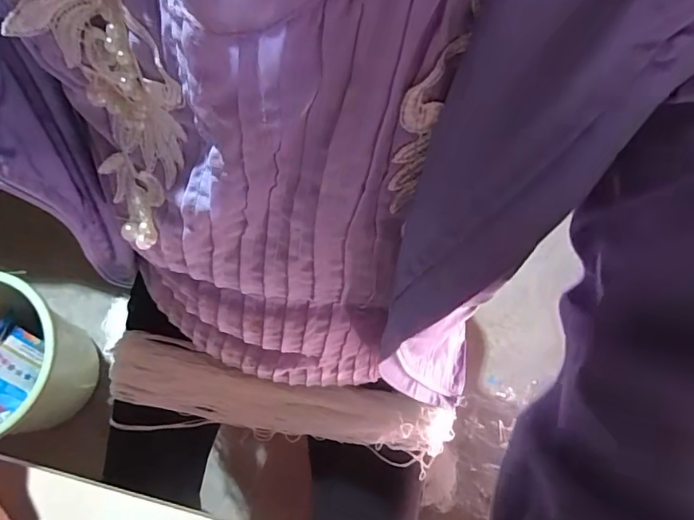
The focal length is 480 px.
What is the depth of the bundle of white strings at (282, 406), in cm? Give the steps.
Endpoints: (111, 363), (450, 440)
Real size ≈ 39.1 cm
Size in the image = √((450 − 111)² + (440 − 363)²) = 348 px
Depth = focal length × real size ÷ size in the image = 480 × 39.1 ÷ 348 = 53.9 cm
